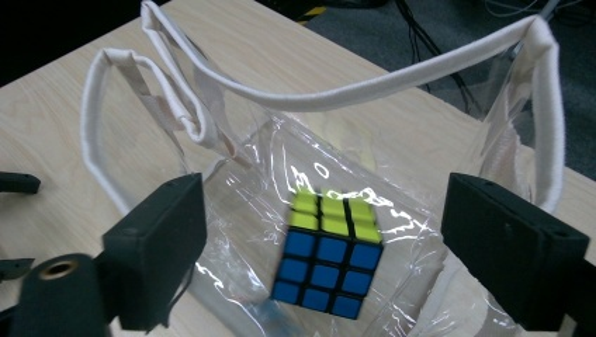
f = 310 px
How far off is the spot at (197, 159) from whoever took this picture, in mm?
Depth: 335 mm.
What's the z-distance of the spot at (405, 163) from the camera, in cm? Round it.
Looks like 34 cm.
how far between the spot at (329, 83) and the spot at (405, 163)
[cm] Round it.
Roughly 15 cm.
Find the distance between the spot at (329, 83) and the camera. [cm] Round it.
Around 40 cm.
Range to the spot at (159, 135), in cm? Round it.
Roughly 35 cm.
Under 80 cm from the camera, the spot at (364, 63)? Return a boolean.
True
